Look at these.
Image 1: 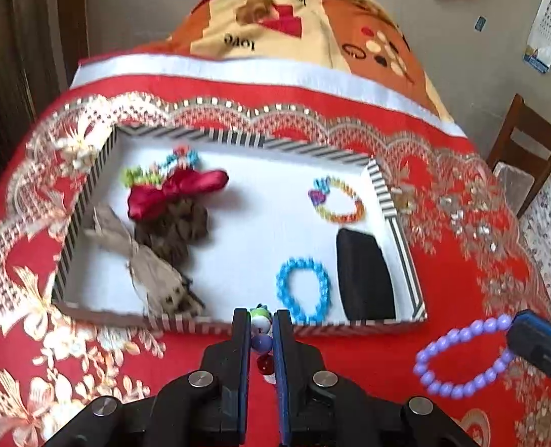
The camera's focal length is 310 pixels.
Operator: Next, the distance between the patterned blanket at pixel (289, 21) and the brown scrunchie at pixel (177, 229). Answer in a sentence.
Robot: The real-world distance between the patterned blanket at pixel (289, 21) and the brown scrunchie at pixel (177, 229) is approximately 16.7 in.
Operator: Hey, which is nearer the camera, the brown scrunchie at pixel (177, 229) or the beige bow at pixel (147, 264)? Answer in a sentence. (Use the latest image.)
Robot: Between the brown scrunchie at pixel (177, 229) and the beige bow at pixel (147, 264), the one that comes first in depth is the beige bow.
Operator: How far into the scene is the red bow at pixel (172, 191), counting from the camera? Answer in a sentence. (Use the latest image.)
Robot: In camera coordinates, the red bow at pixel (172, 191) has a depth of 11.6 in.
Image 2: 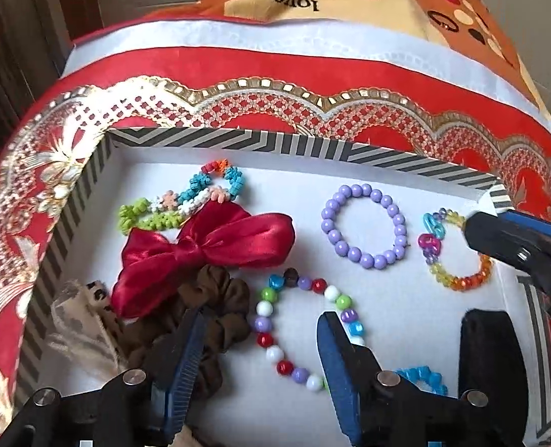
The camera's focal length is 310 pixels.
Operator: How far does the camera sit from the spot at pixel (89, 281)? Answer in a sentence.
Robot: Measured from the camera, the spot at pixel (89, 281) is 6.7 in away.
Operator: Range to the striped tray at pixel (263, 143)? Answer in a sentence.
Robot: Seen from the camera, the striped tray at pixel (263, 143) lies at a depth of 8.5 in.
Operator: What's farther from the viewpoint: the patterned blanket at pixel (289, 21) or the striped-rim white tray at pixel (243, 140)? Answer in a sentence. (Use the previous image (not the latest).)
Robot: Of the pair the patterned blanket at pixel (289, 21) and the striped-rim white tray at pixel (243, 140), the one farther out is the patterned blanket.
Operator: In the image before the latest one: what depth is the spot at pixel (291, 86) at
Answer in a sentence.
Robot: The camera sees the spot at pixel (291, 86) at a depth of 16.9 in.
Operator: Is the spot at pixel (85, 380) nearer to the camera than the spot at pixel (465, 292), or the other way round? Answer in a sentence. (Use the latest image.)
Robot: Between the spot at pixel (465, 292) and the spot at pixel (85, 380), the one that comes first in depth is the spot at pixel (85, 380).
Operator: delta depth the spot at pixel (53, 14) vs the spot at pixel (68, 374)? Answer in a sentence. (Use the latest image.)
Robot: Subtracting the depth of the spot at pixel (68, 374) from that of the spot at pixel (53, 14) gives 8.5 in.
